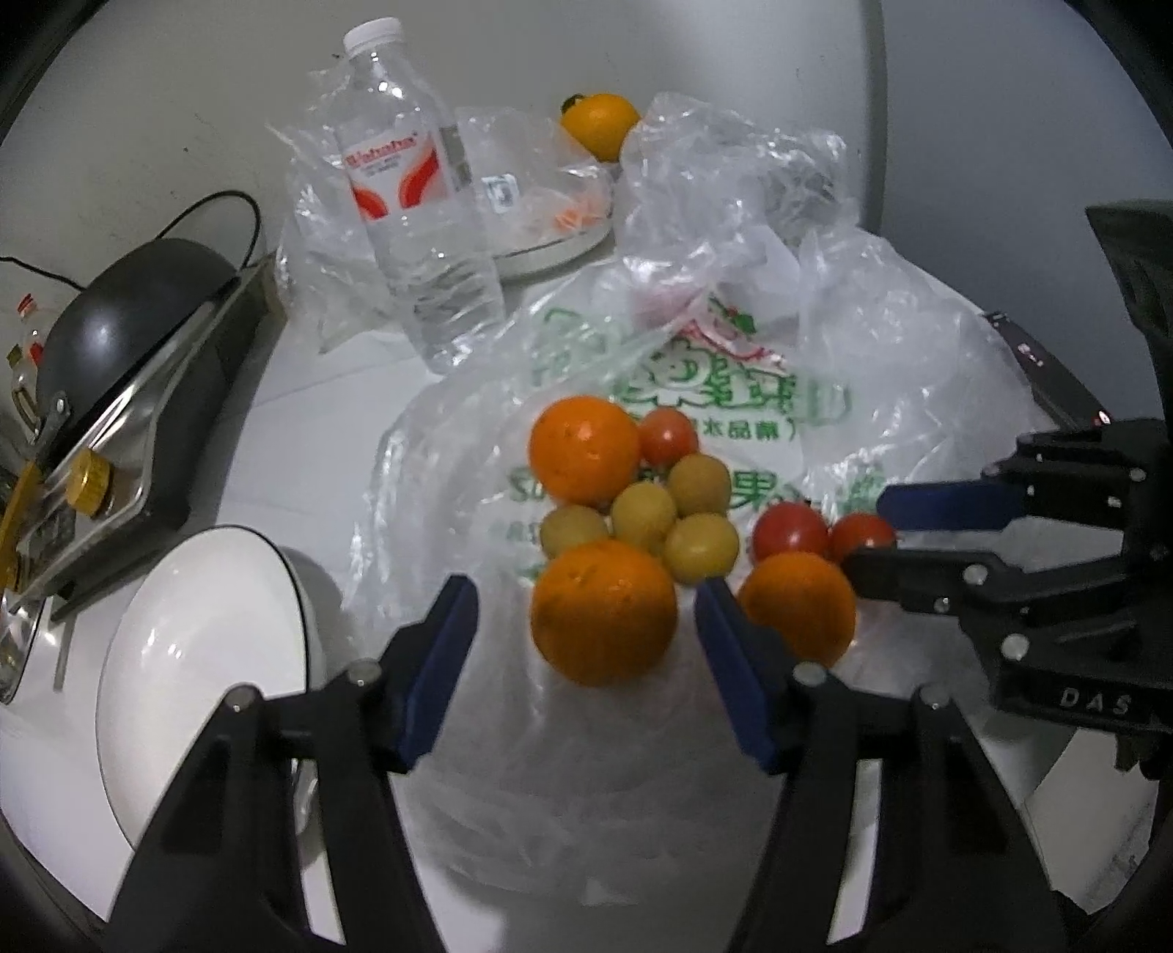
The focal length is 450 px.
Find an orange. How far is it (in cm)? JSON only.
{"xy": [605, 600], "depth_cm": 11.6}
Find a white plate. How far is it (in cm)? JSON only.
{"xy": [218, 616], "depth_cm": 16.1}
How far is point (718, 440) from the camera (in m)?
0.20
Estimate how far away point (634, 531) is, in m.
0.15
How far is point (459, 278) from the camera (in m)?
0.23
